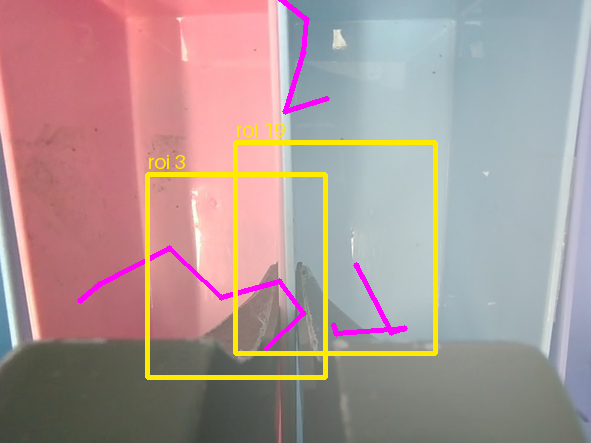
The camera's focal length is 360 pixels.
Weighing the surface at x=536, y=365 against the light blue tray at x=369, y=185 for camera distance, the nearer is the surface at x=536, y=365.
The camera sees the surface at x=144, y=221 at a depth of 16.8 centimeters.
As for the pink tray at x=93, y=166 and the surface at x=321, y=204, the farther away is the surface at x=321, y=204.
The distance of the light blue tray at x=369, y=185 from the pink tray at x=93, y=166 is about 12.2 centimeters.
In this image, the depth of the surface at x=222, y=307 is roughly 17.5 centimeters.
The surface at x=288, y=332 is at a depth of 10.8 centimeters.
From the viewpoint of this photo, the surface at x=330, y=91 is 16.9 centimeters away.
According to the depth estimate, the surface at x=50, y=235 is 12.6 centimeters from the camera.
